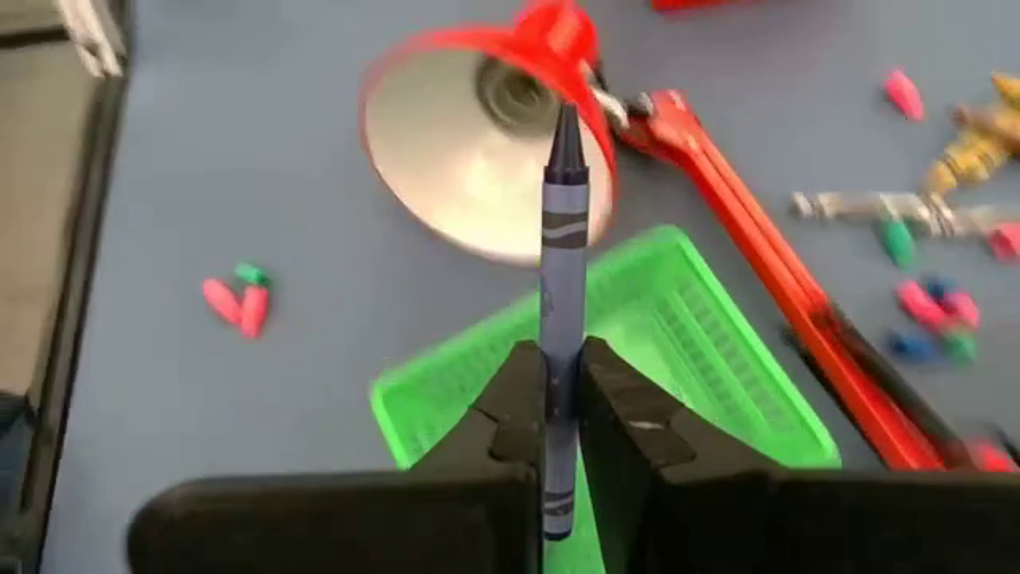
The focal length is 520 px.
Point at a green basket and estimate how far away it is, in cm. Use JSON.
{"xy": [663, 313], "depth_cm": 26.0}
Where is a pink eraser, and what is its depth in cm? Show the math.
Pixel: (901, 90)
Edge pixels: (887, 76), (923, 113)
Apparent span = √((923 − 887)² + (113 − 76)²) = 52 px
Actual span ≈ 3.0 cm
Depth = focal length × actual span / apparent span = 520 × 3.0 / 52 = 30.0 cm
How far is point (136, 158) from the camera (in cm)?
32.3
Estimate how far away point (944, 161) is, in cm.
29.1
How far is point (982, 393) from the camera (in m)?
0.252
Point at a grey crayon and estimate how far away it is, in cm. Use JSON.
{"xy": [564, 188], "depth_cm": 8.7}
